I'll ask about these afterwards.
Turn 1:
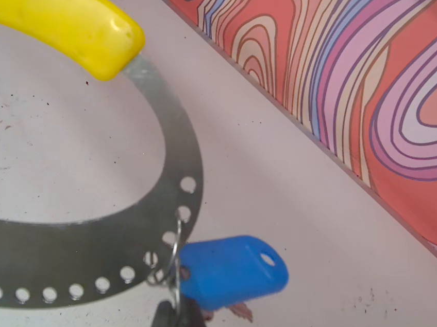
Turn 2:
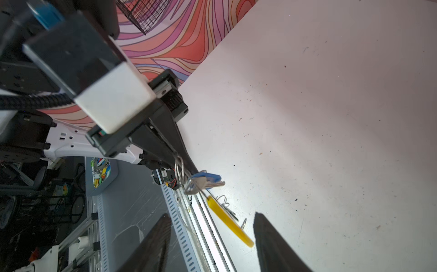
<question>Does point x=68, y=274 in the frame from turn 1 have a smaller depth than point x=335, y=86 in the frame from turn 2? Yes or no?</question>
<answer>Yes.</answer>
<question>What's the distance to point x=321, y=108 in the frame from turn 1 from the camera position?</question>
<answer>~67.5 centimetres.</answer>
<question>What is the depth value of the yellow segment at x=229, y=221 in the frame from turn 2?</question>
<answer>~11.6 centimetres.</answer>
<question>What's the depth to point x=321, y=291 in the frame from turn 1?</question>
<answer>~52.6 centimetres.</answer>
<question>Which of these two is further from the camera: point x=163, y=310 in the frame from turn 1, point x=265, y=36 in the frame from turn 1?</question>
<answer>Point x=265, y=36 in the frame from turn 1.</answer>
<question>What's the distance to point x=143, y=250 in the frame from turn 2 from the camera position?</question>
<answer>~6.6 centimetres.</answer>
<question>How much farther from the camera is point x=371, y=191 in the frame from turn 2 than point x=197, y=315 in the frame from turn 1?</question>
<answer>20.9 centimetres.</answer>
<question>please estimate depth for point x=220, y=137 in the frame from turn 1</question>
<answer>~58.2 centimetres.</answer>
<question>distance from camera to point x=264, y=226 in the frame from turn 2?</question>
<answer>~7.9 centimetres.</answer>
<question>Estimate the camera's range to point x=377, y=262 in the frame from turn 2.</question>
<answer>~26.9 centimetres.</answer>
